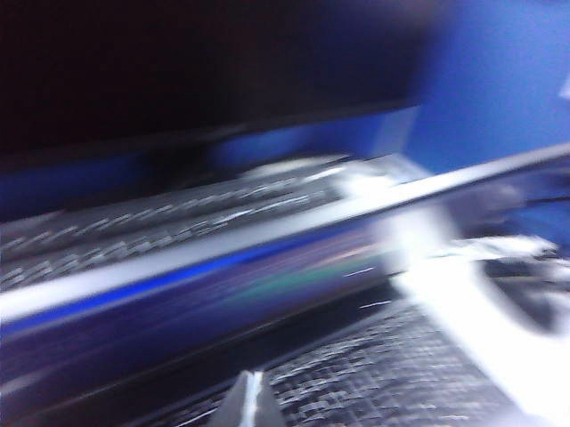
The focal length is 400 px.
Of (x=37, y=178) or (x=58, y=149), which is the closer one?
(x=58, y=149)

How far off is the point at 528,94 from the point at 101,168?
1.979 ft

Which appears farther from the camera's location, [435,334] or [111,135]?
[435,334]

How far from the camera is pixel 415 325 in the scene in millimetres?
386

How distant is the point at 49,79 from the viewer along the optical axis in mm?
259

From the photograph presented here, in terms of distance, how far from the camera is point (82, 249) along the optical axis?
0.344 meters

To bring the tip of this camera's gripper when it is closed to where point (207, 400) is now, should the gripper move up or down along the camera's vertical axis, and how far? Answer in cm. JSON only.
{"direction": "down", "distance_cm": 9.6}

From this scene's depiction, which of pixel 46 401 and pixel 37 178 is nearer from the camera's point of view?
pixel 46 401

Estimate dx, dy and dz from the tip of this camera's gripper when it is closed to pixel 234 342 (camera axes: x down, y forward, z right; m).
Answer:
(0.067, 0.239, -0.038)

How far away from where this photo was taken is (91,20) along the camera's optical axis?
0.253 m

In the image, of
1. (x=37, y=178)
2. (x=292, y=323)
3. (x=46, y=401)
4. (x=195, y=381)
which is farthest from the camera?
(x=37, y=178)

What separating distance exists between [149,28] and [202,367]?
0.815 feet

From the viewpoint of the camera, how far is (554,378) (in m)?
0.386

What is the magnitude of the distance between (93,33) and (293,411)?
0.292 meters

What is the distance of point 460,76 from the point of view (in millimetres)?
678

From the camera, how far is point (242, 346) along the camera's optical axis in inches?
13.12

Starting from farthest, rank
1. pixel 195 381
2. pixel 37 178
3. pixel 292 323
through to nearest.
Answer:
pixel 37 178, pixel 292 323, pixel 195 381

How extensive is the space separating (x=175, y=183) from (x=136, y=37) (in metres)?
0.171

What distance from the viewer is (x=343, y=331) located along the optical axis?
1.195 ft

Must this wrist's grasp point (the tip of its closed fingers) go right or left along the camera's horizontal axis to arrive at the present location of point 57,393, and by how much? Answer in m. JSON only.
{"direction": "left", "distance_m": 0.137}

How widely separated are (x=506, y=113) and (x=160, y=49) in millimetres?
561

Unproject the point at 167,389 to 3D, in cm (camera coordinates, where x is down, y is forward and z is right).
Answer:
(12.6, 29.3, -9.0)

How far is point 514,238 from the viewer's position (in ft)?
1.848

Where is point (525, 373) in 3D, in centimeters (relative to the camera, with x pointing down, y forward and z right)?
(15.0, 38.4, 22.0)

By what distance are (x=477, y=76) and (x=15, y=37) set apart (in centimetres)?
63.6

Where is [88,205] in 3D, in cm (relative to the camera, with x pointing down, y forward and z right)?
(-1.0, 44.6, -22.4)

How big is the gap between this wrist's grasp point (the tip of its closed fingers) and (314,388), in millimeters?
243
